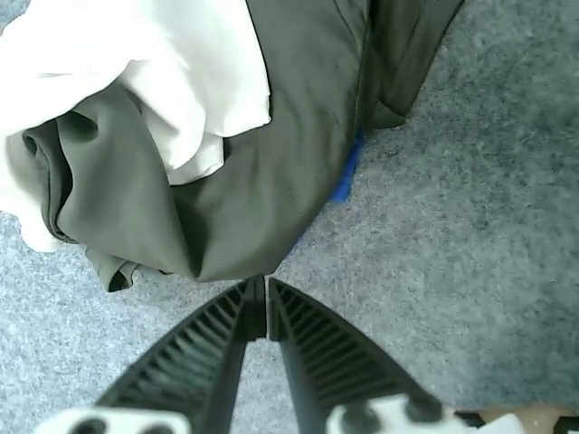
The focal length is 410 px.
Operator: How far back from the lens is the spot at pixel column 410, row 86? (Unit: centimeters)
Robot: I'd say 23.0 cm.
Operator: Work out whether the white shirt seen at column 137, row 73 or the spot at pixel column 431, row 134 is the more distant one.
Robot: the spot at pixel column 431, row 134
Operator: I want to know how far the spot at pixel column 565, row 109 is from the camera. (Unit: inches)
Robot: Its depth is about 8.5 in.
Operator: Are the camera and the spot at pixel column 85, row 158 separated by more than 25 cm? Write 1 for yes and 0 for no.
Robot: 0
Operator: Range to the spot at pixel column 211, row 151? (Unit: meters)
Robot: Close to 0.207 m.
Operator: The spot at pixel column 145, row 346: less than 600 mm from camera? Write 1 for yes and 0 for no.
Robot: 1
